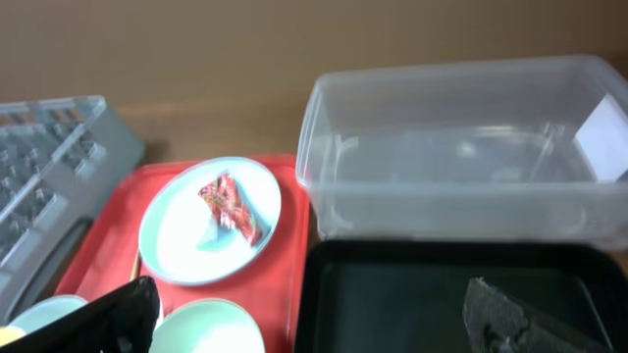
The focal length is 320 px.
the point at (212, 43) range from camera (millimeters): 544
distance between the point at (446, 228) and the point at (565, 277) (millimeters): 116
the point at (446, 228) distance to camera (millimeters): 315
the point at (432, 247) z-depth (millimeters): 311
